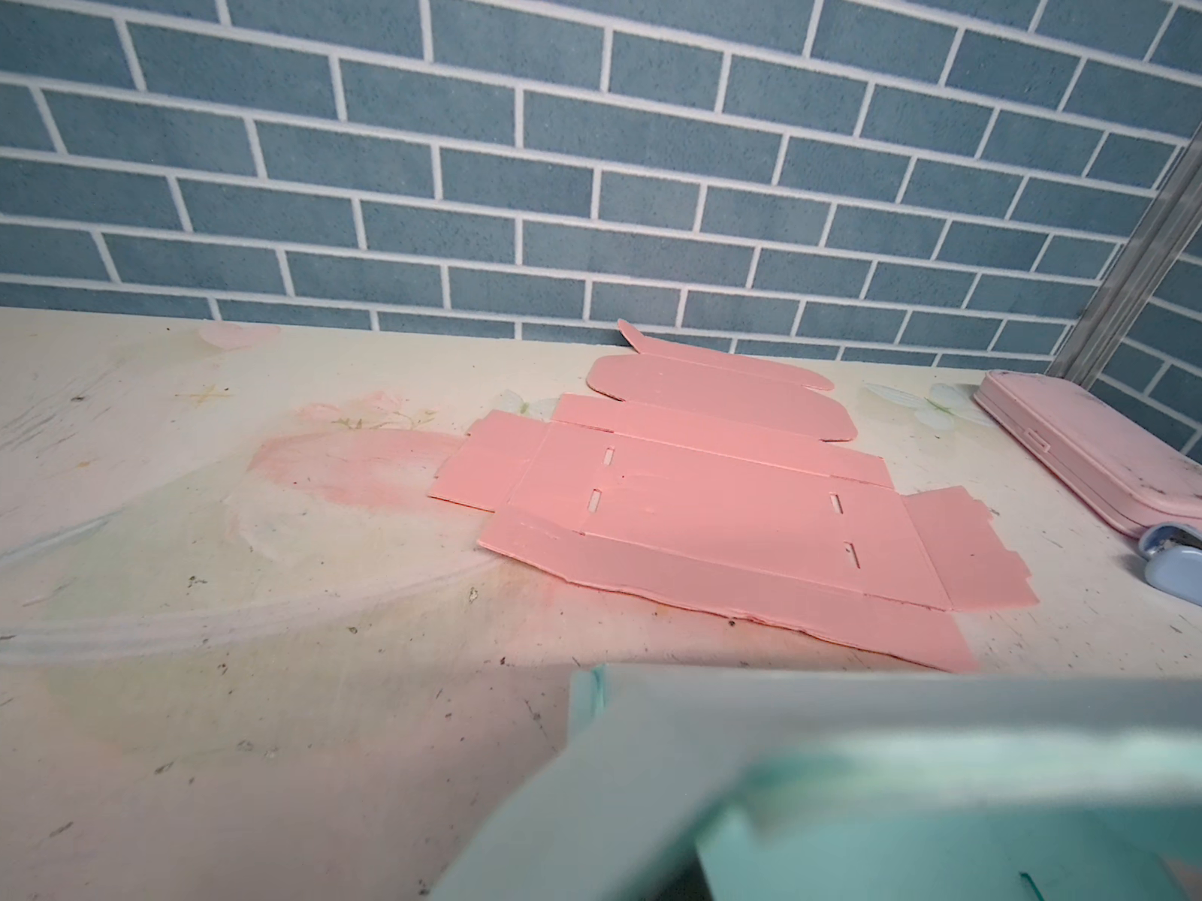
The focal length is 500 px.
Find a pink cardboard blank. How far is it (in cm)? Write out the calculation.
Position in the image: (653, 380)
Edge pixels: (592, 367), (849, 419)
Span in pixels = √((849 − 592)² + (419 − 367)²) = 262 px
Real span ≈ 21.6 cm
Depth = focal length × real span / span in pixels = 500 × 21.6 / 262 = 41.2 cm
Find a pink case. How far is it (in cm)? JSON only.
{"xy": [1139, 483], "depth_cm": 33.6}
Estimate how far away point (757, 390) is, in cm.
43.2
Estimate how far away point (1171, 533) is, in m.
0.31
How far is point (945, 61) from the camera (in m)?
0.42
